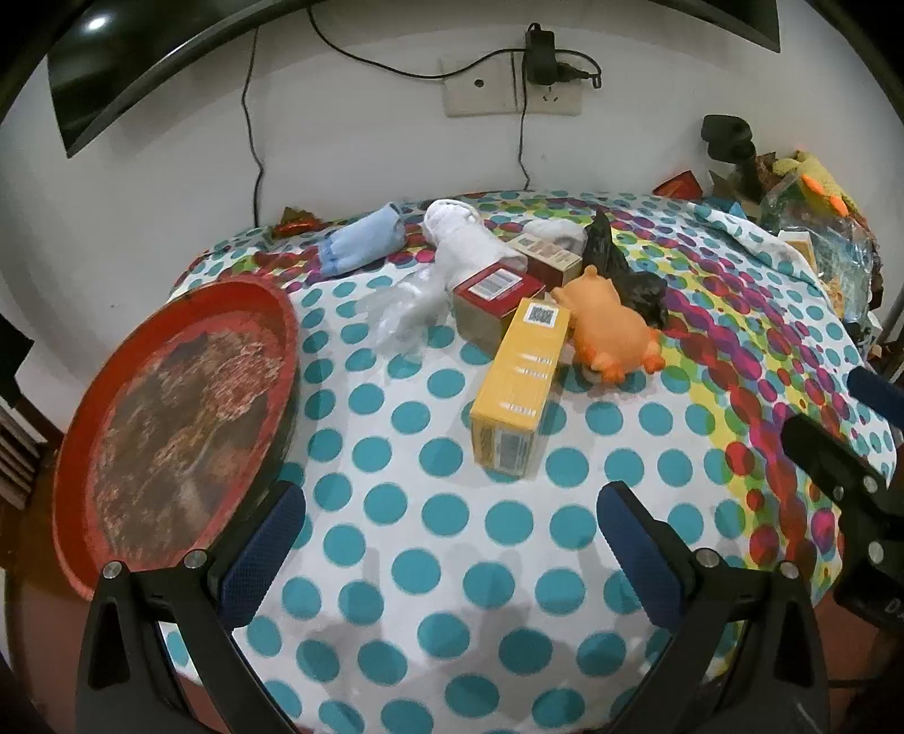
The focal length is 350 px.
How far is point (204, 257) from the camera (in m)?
0.380
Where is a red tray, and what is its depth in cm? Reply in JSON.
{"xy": [170, 434], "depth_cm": 22.5}
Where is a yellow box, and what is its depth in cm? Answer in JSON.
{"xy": [507, 411], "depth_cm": 14.8}
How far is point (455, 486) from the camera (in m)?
0.182
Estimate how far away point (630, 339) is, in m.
0.185
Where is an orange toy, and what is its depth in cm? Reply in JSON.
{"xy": [613, 340], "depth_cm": 18.5}
